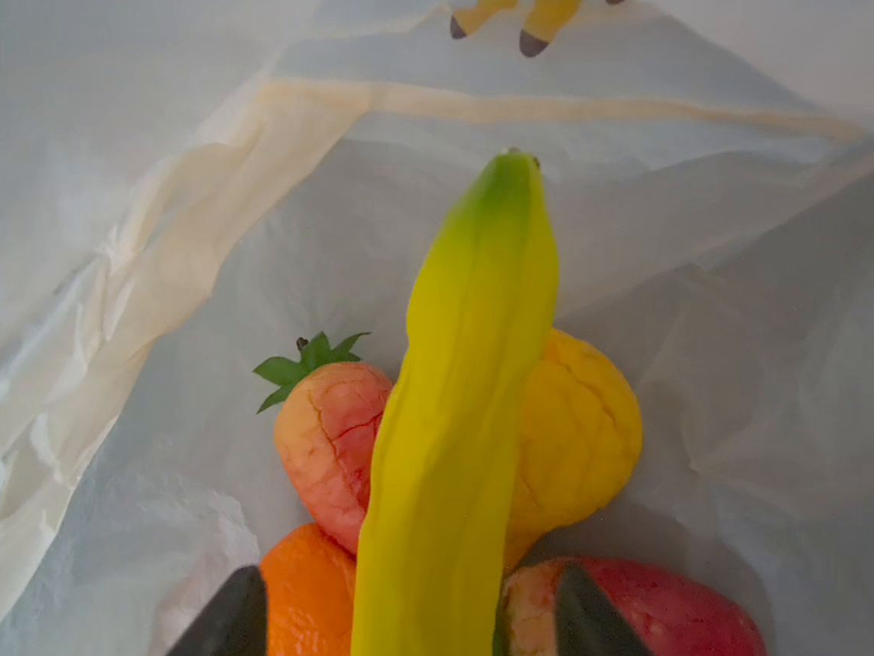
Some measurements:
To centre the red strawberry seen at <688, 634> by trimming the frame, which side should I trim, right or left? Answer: left
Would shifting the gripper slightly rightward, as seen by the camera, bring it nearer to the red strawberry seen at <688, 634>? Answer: yes
